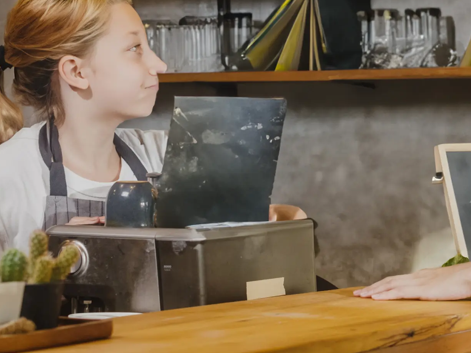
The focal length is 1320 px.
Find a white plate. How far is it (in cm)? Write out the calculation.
Pixel: (100, 315)
Opposite edges: (67, 317), (140, 313)
Span in pixels = sqrt((140 - 67)^2 + (317 - 313)^2) = 73 px
True span: about 10.0 cm
Depth = focal length * true span / span in pixels = 1320 * 10.0 / 73 = 180.8 cm
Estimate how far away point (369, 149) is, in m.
3.07
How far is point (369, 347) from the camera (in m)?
1.67
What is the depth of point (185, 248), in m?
1.89
